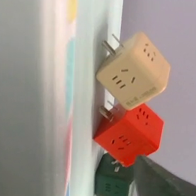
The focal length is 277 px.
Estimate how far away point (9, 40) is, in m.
0.074
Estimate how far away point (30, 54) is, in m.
0.075
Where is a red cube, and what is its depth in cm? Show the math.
Location: (130, 136)
Opposite edges: (111, 155), (151, 109)
Span in the image = √((151 − 111)² + (155 − 109)²) = 61 px
Actual span ≈ 7.9 cm
Distance = focal length × actual span ÷ span in the image = 277 × 7.9 ÷ 61 = 35.9 cm
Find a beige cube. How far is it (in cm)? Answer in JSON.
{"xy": [134, 72], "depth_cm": 29.1}
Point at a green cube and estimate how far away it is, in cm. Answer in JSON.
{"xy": [114, 182], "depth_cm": 41.1}
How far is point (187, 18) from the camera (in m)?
0.396
